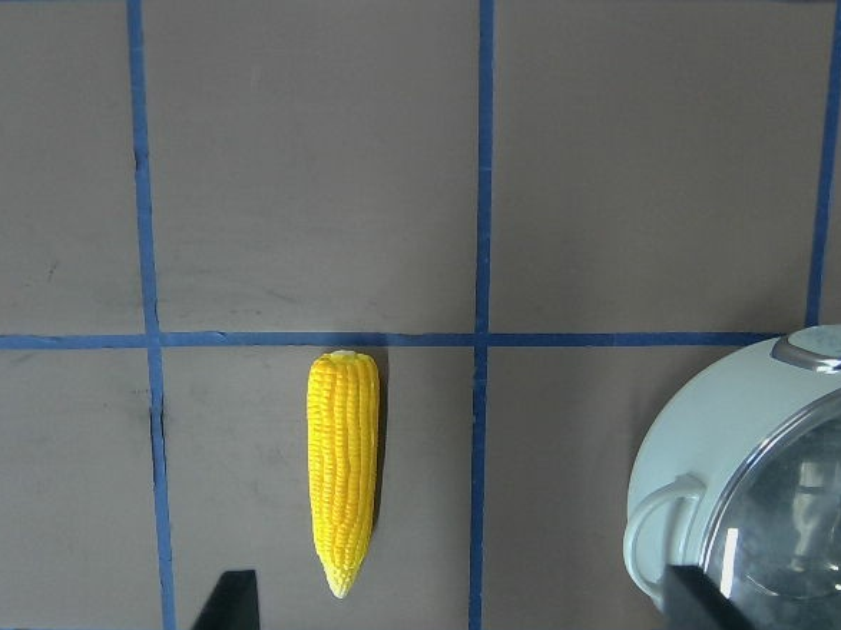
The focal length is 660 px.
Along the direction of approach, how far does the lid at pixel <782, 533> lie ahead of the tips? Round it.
28cm
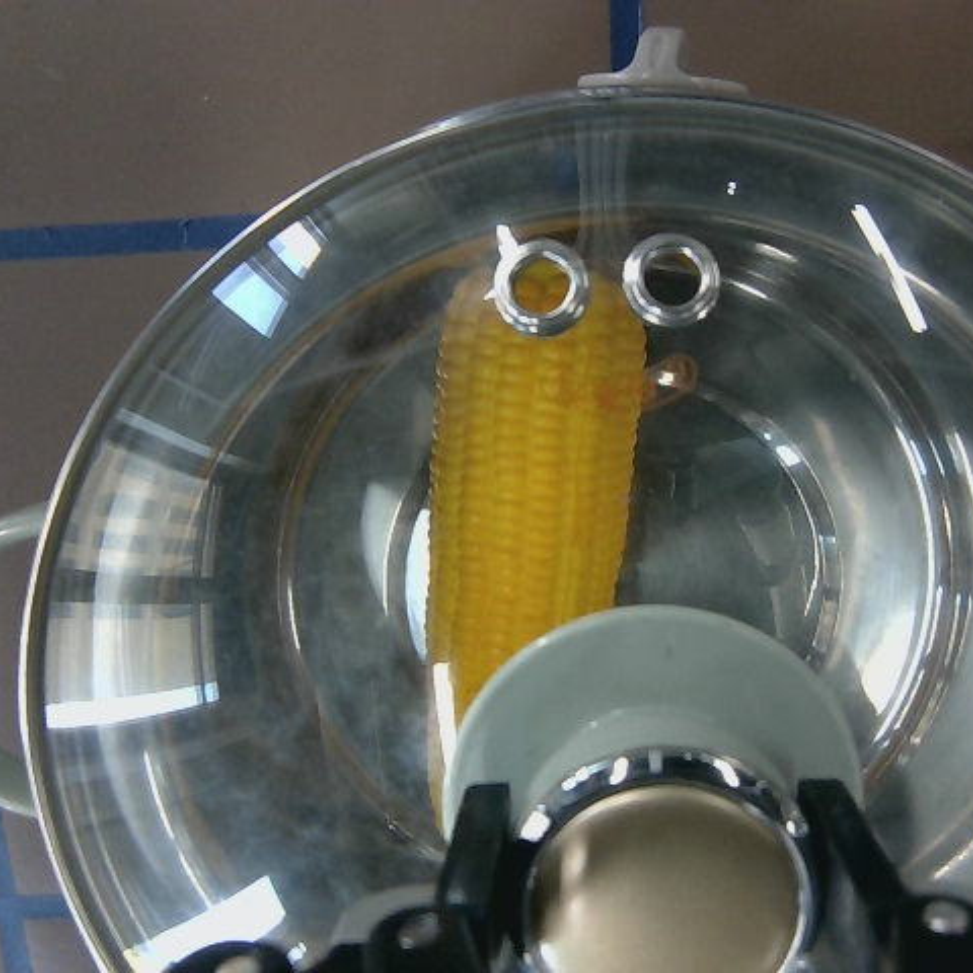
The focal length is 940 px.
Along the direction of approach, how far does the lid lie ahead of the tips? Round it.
11cm
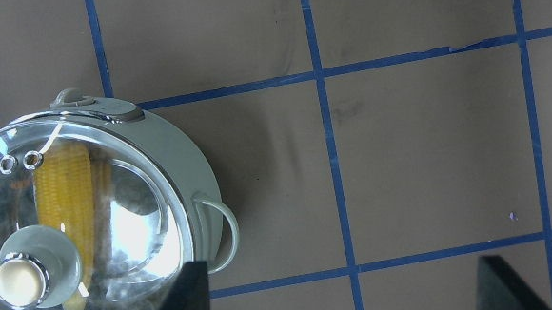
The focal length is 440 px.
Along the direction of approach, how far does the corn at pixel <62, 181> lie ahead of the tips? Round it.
22cm
